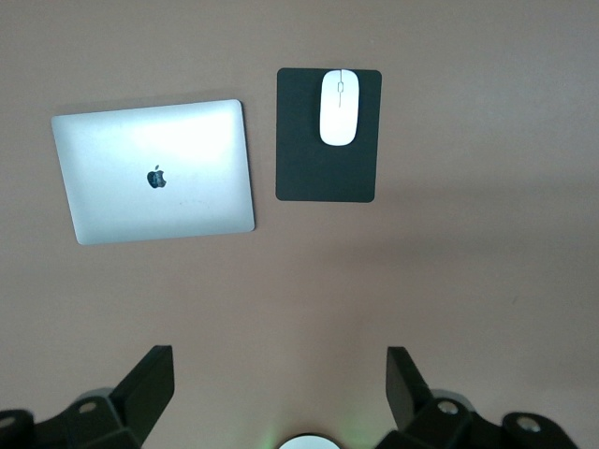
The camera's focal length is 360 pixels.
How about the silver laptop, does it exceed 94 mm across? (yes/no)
yes
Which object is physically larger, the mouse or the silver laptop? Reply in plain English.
Probably the silver laptop.
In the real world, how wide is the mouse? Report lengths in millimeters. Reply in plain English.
58 mm, roughly.
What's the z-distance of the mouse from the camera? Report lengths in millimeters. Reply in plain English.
It's about 553 mm away.
